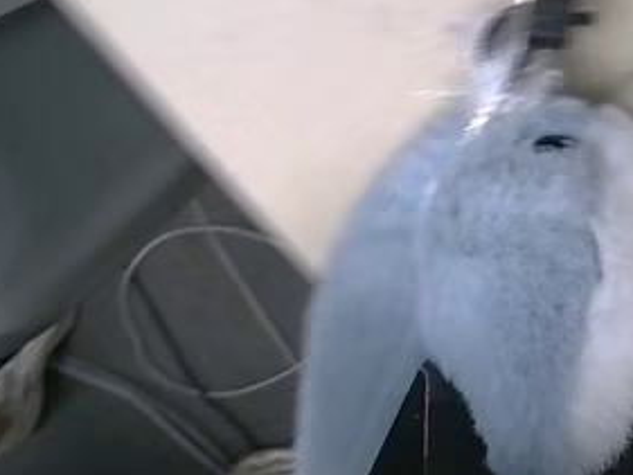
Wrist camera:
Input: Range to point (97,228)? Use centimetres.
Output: 30.7 cm
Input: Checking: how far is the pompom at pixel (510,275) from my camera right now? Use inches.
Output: 4.3 in
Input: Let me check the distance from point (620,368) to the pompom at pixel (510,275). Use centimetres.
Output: 1.8 cm
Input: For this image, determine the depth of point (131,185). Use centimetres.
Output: 31.3 cm
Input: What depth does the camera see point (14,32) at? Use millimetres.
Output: 309 mm
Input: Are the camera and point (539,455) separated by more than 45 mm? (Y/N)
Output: Y
